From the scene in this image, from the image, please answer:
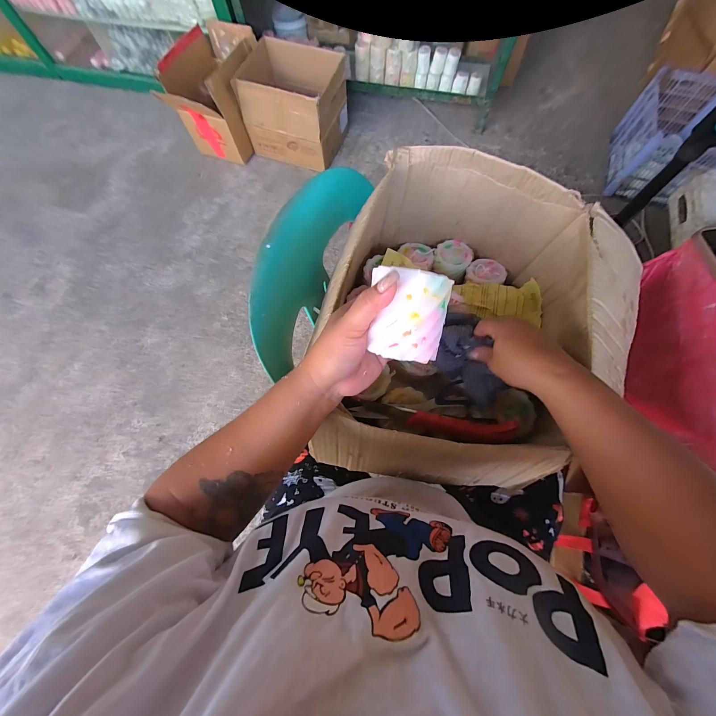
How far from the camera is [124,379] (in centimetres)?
120.0

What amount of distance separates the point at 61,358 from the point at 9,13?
73.25 inches

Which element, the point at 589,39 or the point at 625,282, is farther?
the point at 589,39

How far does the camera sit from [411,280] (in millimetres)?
235

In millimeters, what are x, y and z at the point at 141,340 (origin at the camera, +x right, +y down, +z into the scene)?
(-877, -71, 1231)

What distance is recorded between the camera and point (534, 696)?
0.487ft

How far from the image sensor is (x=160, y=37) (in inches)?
63.79

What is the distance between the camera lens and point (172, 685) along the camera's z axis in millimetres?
146

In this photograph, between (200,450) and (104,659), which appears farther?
(200,450)

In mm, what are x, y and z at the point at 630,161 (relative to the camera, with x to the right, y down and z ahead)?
(1141, -820, 1270)

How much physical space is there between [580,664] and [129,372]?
1465 mm

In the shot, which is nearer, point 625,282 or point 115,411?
point 625,282

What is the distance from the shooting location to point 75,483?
1052mm

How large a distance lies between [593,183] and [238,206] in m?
1.686

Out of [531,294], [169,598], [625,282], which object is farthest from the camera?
[531,294]

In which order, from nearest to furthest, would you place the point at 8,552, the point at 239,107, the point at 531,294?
the point at 531,294 < the point at 8,552 < the point at 239,107

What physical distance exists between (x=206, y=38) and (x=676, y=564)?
2.196 meters

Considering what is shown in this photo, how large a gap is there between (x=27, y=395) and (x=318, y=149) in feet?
5.122

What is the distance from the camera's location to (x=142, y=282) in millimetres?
1312

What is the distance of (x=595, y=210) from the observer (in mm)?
384

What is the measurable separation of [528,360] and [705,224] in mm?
396

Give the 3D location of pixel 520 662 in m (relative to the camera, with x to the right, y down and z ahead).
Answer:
(0.085, 0.160, 0.160)

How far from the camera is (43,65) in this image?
5.644 feet
